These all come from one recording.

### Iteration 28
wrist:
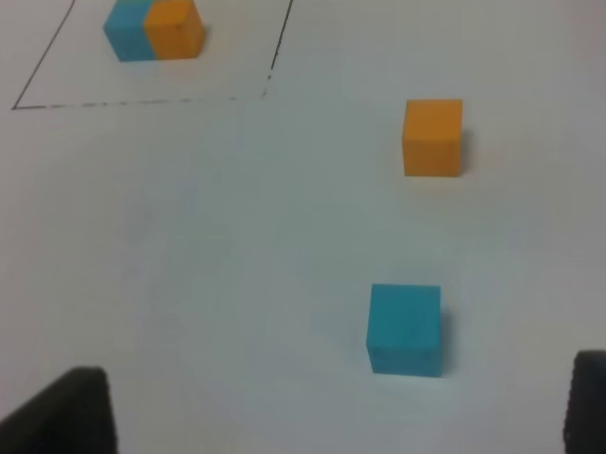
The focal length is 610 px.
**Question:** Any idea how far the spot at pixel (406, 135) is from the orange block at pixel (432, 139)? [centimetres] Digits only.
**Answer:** 1.9

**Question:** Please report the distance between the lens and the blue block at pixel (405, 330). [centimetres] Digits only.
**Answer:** 35.2

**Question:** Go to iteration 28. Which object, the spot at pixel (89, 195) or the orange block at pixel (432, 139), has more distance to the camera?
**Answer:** spot at pixel (89, 195)

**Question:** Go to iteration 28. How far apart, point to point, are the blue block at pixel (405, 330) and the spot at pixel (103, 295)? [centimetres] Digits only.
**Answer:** 23.1


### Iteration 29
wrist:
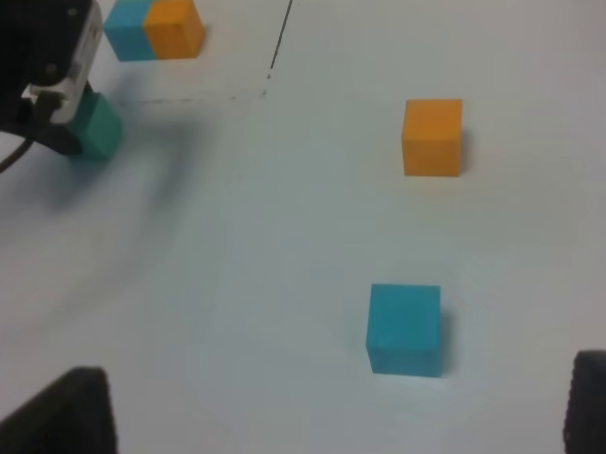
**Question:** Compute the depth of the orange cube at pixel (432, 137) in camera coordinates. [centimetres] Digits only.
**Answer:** 43.3

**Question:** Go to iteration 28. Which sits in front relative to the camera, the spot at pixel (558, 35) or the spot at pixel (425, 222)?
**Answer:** spot at pixel (425, 222)


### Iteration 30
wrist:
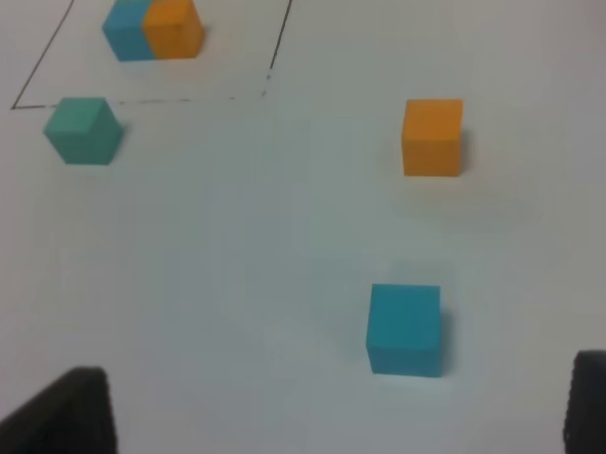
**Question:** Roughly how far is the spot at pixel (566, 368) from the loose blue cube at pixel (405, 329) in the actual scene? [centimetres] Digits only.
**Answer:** 9.7

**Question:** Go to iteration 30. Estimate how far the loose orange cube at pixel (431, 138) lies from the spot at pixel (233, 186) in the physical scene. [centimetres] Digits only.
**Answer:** 16.4

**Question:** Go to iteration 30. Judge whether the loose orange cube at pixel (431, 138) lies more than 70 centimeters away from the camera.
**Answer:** No

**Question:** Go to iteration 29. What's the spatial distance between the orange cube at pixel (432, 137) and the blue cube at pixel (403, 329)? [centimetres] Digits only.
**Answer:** 15.0

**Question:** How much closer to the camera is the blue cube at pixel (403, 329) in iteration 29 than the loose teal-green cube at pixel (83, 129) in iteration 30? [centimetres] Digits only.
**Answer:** 16.2

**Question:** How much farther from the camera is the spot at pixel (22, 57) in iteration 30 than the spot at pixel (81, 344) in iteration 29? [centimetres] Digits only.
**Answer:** 24.4

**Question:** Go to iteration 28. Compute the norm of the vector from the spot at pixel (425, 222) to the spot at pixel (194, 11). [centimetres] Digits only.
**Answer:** 32.5

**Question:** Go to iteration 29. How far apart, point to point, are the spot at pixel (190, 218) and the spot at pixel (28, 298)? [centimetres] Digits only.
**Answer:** 13.4

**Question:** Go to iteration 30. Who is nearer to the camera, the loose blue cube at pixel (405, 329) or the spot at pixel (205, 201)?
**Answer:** loose blue cube at pixel (405, 329)

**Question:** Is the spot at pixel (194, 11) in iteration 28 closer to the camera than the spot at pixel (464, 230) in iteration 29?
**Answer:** No

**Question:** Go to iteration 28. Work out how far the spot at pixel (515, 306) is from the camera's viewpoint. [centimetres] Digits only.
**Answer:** 38.8

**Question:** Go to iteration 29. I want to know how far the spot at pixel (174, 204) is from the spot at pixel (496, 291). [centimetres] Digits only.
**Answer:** 25.8

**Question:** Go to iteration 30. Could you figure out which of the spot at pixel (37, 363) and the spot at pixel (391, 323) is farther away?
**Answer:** spot at pixel (37, 363)

